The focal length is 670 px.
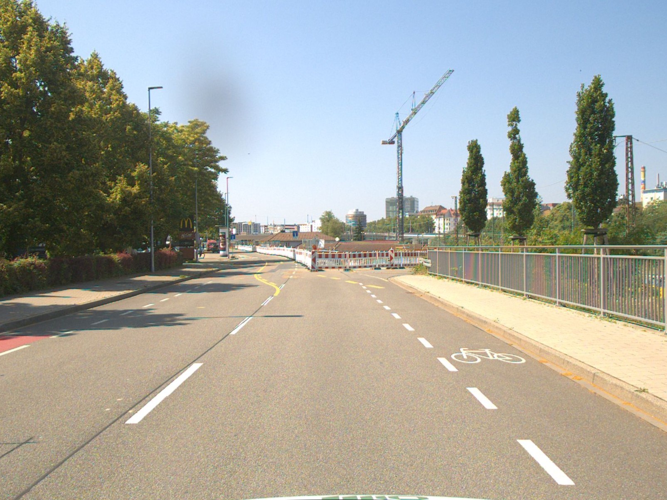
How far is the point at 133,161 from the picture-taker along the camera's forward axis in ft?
124

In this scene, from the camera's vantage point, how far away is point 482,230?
38469 millimetres

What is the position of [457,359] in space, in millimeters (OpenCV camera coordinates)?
(1702, 1433, 9208)

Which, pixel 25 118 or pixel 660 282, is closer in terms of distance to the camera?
pixel 660 282

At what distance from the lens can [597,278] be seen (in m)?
13.2

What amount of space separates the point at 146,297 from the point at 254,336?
1129 cm

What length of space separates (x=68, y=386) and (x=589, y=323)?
27.7 ft

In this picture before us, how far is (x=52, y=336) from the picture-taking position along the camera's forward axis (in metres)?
12.4

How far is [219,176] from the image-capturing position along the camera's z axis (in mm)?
68333

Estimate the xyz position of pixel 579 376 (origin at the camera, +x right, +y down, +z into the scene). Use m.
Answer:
(2.93, 1.44, 7.98)

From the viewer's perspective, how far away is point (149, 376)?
8.06m

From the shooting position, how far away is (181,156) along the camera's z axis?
5596 centimetres

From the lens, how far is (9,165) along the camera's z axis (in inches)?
924

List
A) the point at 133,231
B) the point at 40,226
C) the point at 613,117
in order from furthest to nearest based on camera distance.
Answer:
the point at 133,231, the point at 40,226, the point at 613,117

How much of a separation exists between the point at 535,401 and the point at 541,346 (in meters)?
3.21

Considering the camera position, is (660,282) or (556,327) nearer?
(660,282)

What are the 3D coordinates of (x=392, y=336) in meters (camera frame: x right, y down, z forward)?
(1.01, 1.43, 11.65)

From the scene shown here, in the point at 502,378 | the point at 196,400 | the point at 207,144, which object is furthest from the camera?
the point at 207,144

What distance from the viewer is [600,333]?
34.4 feet

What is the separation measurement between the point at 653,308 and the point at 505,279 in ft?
29.2

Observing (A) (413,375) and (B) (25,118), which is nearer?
(A) (413,375)

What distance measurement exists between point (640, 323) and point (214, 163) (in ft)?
205

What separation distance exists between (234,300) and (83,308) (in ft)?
13.9
